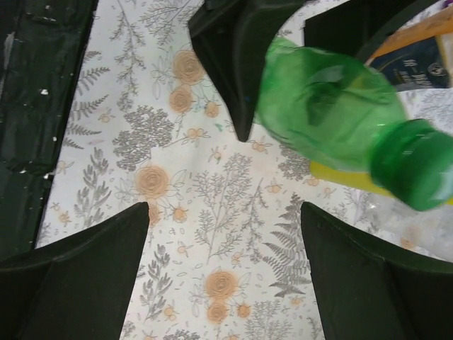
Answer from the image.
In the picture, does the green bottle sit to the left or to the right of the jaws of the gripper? right
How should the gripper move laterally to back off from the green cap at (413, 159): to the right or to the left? left
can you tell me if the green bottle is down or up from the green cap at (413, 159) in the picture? up
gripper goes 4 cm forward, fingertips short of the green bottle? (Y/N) N
